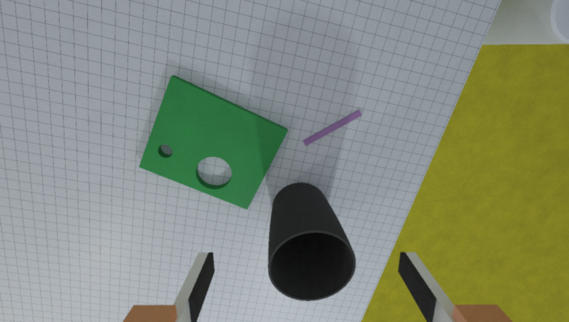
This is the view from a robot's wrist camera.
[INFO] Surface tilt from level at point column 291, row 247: 86°
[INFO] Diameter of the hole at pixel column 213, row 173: 2 in
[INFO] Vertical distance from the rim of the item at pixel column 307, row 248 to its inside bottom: 5 in
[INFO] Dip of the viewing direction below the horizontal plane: 68°
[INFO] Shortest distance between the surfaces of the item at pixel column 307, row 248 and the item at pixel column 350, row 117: 2 in
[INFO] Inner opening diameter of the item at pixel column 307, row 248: 4 in
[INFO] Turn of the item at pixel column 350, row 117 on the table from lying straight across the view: 29°
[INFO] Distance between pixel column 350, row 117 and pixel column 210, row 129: 7 in
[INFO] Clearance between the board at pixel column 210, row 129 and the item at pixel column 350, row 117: 1 in
